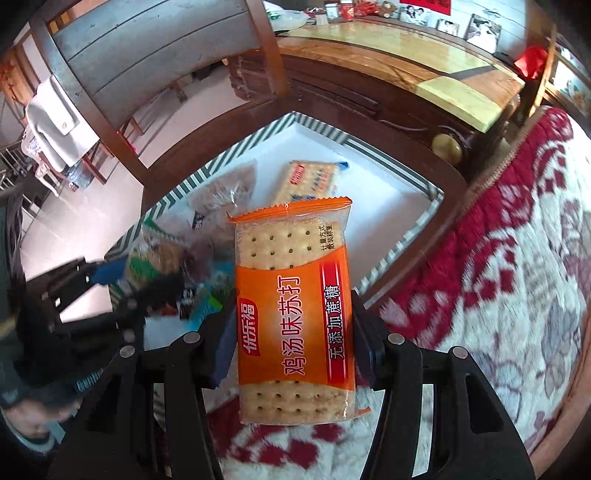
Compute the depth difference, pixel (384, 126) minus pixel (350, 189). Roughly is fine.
~5 cm
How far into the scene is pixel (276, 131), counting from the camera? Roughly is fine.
~28 cm
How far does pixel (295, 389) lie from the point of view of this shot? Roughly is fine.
~9 cm
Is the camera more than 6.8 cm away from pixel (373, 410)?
yep
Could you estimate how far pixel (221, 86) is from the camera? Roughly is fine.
~149 cm
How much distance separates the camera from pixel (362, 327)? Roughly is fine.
~8 cm
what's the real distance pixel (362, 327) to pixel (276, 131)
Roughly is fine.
~28 cm
